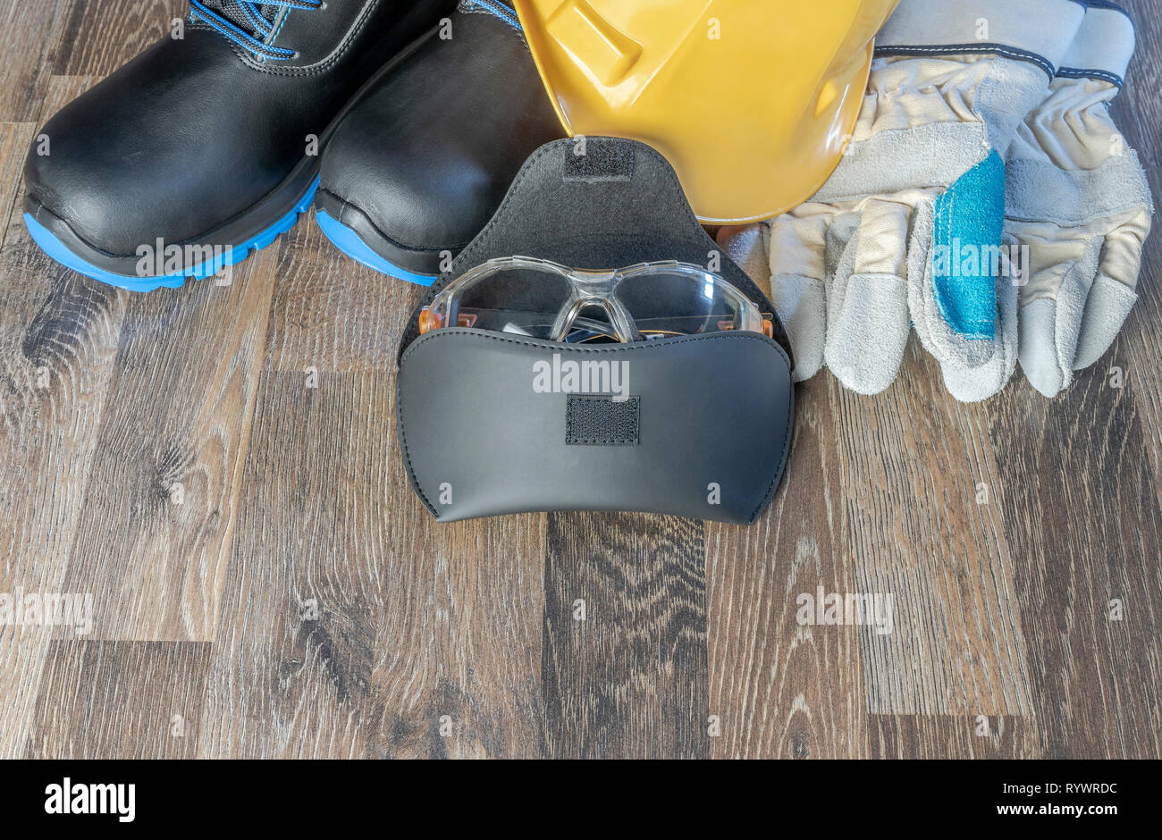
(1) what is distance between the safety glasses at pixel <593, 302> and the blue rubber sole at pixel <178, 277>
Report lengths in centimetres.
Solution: 19.2
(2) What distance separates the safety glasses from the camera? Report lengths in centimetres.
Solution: 53.8
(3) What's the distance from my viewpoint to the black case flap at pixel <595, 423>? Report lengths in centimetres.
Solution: 50.0
